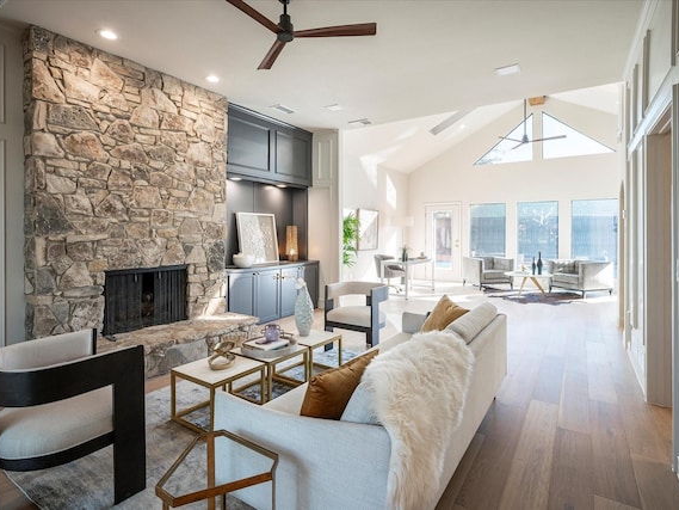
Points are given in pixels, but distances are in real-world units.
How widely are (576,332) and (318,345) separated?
12.8ft

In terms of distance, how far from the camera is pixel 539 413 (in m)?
2.82

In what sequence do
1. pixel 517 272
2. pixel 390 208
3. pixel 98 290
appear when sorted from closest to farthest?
1. pixel 98 290
2. pixel 517 272
3. pixel 390 208

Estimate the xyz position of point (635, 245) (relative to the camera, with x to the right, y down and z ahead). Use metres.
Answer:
(2.80, -0.09, 3.76)

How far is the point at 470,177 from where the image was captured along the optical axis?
34.7ft

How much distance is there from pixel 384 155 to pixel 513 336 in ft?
18.4

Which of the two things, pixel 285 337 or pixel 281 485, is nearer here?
pixel 281 485

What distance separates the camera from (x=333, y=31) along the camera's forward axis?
9.11ft

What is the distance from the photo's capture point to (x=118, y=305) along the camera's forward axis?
387 centimetres

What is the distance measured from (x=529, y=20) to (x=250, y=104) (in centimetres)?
332

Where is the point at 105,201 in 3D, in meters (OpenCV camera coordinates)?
(-2.21, -0.51, 3.62)

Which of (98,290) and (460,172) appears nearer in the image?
(98,290)

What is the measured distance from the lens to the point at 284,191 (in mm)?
6551

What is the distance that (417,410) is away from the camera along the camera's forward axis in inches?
55.4

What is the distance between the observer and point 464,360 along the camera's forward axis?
1.87 m

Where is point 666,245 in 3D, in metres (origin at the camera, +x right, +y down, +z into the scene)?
(2.42, -0.07, 2.95)

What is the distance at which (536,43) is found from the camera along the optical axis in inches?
140

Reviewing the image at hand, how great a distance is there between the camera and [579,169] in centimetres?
928

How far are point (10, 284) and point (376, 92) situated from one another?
4.22 meters

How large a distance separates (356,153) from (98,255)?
5922 mm

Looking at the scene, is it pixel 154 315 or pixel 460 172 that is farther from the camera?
pixel 460 172

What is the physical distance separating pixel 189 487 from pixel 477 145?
10.4 meters

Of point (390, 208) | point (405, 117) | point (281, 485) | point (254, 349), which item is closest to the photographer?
point (281, 485)
